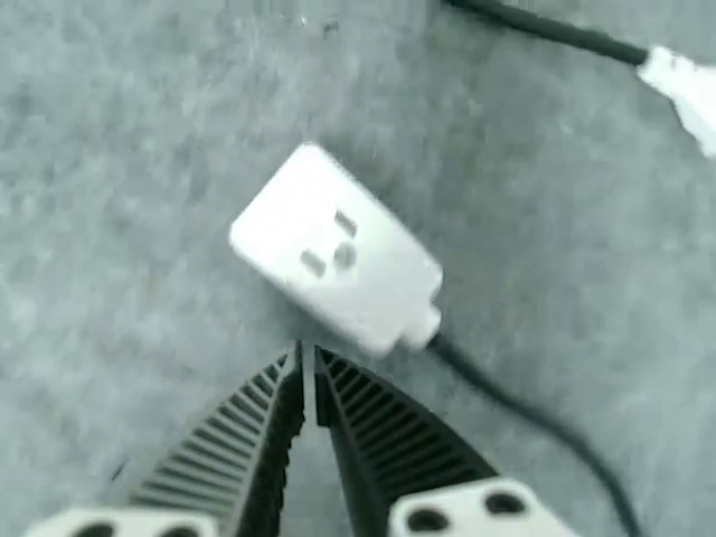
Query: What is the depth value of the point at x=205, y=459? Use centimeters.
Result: 8.4 cm
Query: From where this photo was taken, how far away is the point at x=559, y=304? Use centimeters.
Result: 15.7 cm
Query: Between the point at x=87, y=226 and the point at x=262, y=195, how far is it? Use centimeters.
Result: 4.5 cm
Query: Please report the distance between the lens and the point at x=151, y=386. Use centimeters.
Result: 13.6 cm
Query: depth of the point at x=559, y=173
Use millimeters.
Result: 153 mm
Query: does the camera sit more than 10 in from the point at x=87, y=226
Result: nope
